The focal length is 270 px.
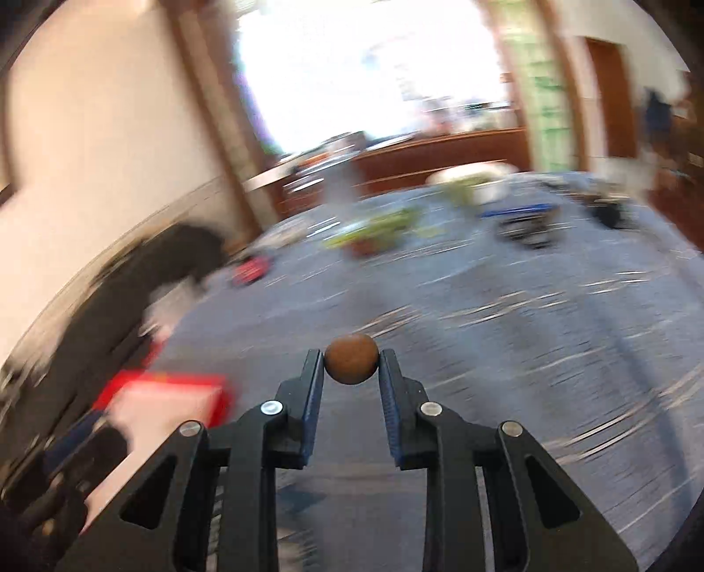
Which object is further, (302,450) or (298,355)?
(298,355)

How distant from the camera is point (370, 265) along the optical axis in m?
0.38

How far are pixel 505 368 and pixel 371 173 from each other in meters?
0.92

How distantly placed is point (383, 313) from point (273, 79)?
1.42 m

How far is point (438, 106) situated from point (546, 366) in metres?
0.96

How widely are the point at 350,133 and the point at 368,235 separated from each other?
2.613 feet

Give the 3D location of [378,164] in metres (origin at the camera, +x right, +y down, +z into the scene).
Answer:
(0.109, -0.465, 0.920)

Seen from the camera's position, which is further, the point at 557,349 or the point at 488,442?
the point at 557,349

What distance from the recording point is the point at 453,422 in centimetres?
7.1

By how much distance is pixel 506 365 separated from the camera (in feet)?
0.62

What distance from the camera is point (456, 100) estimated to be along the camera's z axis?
716 millimetres

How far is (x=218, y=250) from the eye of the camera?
4.158ft

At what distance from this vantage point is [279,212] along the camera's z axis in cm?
132.4

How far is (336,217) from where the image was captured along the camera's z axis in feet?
1.58

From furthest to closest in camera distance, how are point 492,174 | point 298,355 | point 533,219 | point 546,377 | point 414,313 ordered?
point 492,174 > point 533,219 > point 298,355 > point 414,313 > point 546,377

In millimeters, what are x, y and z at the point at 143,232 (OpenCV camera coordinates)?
(-1083, -309, 1107)

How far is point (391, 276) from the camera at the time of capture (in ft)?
1.11

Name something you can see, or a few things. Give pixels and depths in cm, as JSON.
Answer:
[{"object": "round brown fruit", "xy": [352, 358], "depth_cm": 11.1}]
